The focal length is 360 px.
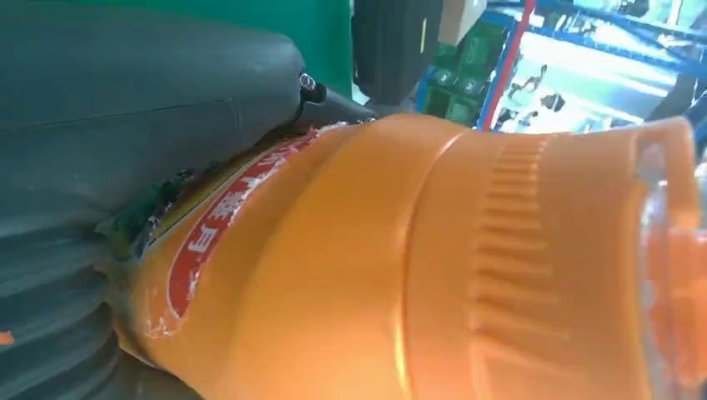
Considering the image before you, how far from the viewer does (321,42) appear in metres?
0.617

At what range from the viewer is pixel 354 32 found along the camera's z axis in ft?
2.220
